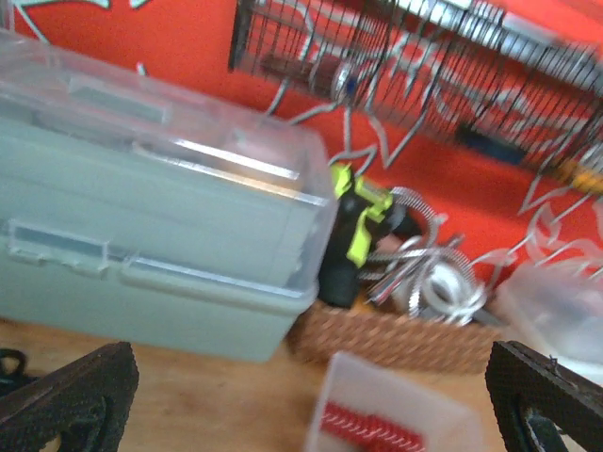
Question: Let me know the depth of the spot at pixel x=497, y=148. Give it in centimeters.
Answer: 38.2 cm

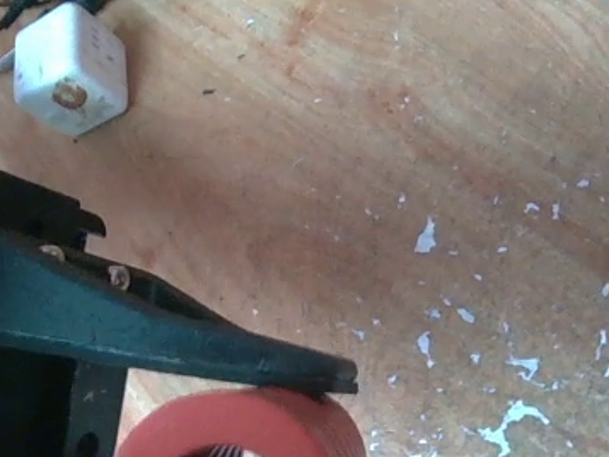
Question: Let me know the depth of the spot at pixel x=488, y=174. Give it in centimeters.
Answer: 32.1 cm

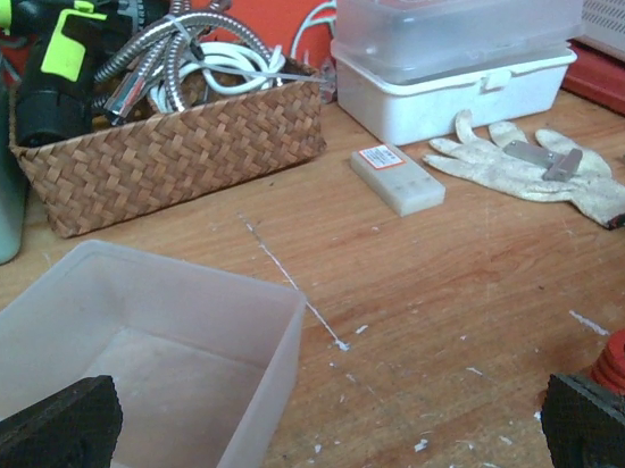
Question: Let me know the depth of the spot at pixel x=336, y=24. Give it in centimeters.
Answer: 51.5 cm

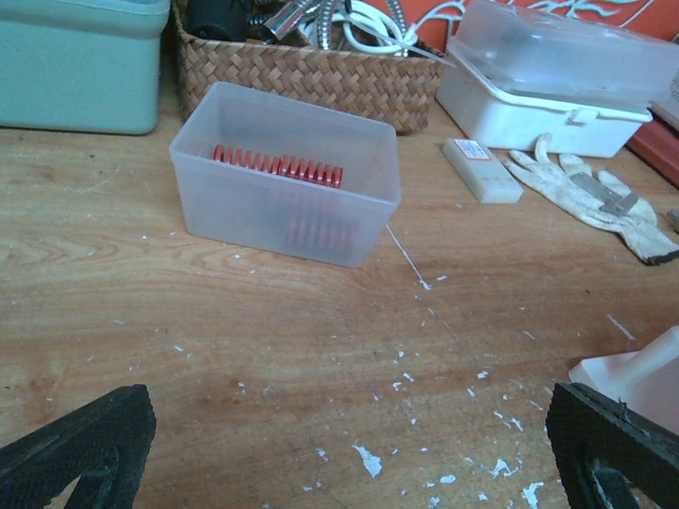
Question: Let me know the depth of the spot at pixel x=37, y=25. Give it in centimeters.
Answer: 27.0 cm

